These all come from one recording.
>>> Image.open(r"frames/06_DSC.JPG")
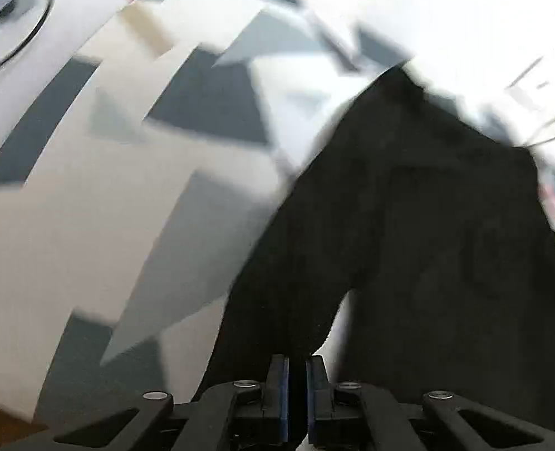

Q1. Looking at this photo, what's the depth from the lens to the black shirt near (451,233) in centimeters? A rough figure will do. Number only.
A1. 38

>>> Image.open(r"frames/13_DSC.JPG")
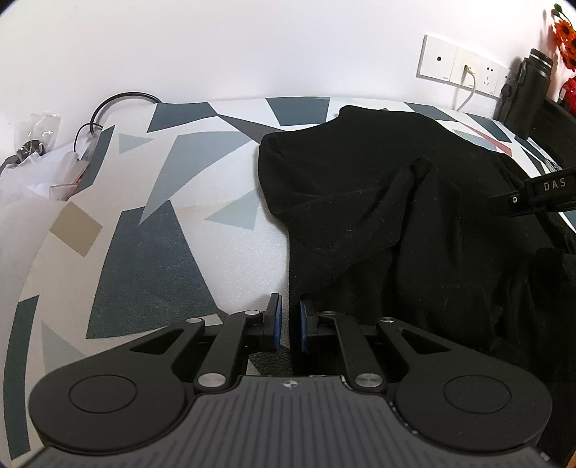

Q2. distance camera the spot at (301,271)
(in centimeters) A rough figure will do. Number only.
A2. 17

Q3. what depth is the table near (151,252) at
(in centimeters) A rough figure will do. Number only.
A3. 20

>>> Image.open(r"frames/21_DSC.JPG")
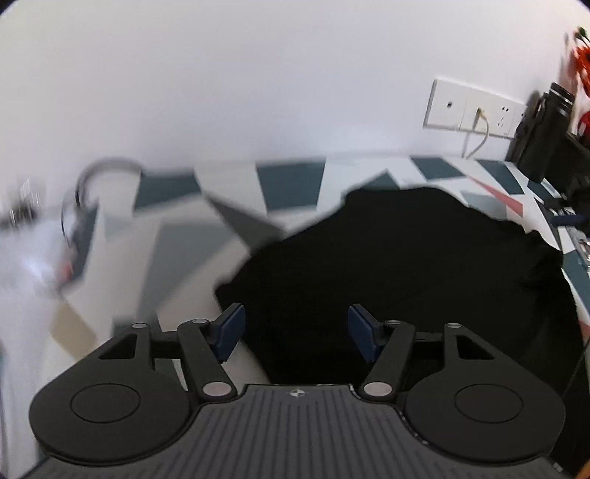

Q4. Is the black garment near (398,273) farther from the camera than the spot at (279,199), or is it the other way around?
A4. spot at (279,199)

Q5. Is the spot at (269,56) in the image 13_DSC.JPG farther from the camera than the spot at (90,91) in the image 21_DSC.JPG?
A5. yes

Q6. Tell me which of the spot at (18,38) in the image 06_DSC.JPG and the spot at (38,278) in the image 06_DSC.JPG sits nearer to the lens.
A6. spot at (38,278) in the image 06_DSC.JPG

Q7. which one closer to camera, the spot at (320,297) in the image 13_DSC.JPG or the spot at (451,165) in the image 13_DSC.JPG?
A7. spot at (320,297) in the image 13_DSC.JPG

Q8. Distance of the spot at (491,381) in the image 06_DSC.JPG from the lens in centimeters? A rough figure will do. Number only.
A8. 30

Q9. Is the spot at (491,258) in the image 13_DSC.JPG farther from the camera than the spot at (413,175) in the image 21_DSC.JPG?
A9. no

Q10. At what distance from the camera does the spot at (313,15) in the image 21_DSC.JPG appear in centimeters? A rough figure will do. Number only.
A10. 26

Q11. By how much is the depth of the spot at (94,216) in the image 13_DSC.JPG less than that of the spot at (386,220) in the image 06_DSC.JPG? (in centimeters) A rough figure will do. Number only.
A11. 12

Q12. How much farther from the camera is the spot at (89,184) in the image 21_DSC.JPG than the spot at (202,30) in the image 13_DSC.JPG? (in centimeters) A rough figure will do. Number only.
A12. 5

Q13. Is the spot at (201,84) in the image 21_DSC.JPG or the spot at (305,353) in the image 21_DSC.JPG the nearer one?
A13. spot at (305,353) in the image 21_DSC.JPG

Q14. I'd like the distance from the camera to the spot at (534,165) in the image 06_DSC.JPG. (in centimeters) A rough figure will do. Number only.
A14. 55

